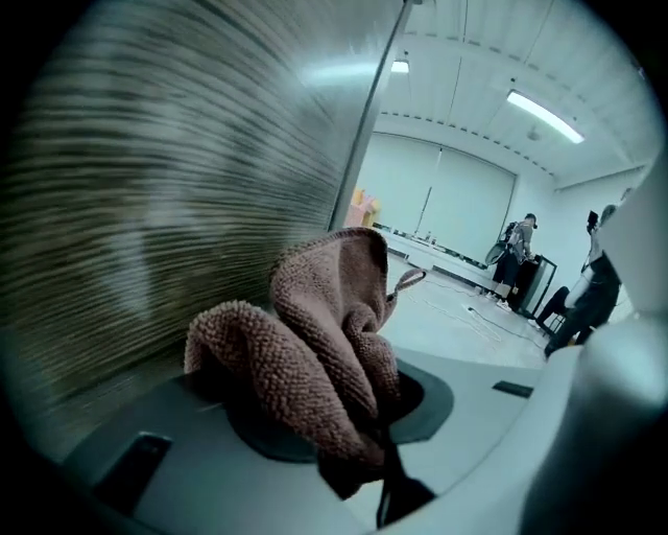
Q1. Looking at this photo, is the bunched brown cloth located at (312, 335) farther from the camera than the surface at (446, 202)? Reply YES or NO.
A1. NO

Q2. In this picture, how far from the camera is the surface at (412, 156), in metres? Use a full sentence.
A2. The distance between the lens and the surface at (412, 156) is 2.571 m.

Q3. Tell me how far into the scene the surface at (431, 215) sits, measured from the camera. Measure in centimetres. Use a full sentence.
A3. Measured from the camera, the surface at (431, 215) is 264.0 cm away.

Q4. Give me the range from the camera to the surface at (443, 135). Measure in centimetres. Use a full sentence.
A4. The surface at (443, 135) has a depth from the camera of 214.0 cm.

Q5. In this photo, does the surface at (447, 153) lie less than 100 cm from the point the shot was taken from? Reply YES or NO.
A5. NO

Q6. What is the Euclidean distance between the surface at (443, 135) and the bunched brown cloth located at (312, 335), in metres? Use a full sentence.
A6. Taking depth into account, the surface at (443, 135) and the bunched brown cloth located at (312, 335) are 3.862 m apart.

